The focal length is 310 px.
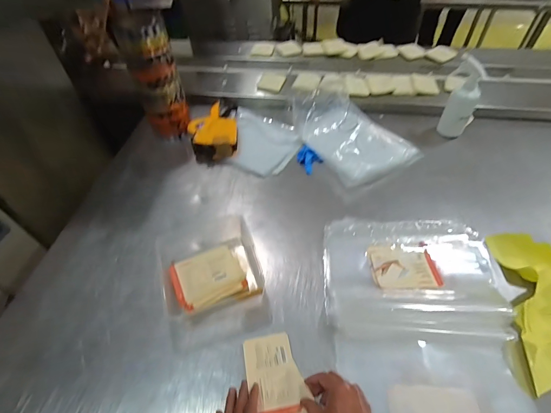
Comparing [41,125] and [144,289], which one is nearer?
[144,289]

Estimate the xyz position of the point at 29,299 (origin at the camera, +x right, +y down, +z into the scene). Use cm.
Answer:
(-49.8, 18.9, 63.4)

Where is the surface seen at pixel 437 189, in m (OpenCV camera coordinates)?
(0.446, -0.047, 0.865)

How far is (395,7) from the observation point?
5.139 feet

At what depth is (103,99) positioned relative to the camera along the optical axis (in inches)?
50.54

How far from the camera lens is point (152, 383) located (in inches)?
21.64

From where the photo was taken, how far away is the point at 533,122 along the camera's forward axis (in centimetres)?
95.2

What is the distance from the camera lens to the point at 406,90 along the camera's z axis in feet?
3.370

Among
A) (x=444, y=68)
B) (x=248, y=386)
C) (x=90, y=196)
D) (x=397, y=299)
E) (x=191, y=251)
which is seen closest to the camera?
(x=248, y=386)

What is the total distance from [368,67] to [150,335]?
1.188m

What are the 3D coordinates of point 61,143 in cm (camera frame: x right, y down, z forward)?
(-73.0, -21.5, 106.9)

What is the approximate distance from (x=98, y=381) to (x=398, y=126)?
3.266 ft

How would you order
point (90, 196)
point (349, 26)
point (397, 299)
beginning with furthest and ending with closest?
point (349, 26), point (90, 196), point (397, 299)

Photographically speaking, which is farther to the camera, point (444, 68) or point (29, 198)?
point (444, 68)

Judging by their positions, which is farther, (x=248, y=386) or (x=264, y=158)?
(x=264, y=158)

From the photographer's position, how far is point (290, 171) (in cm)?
86.5

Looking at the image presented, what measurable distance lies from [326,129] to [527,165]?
1.921 ft

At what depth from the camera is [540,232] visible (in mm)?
713

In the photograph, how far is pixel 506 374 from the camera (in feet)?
1.726

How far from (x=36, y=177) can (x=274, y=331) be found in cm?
91.1

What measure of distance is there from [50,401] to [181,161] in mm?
641

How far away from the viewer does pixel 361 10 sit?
5.357 feet

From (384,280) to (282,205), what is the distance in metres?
0.303
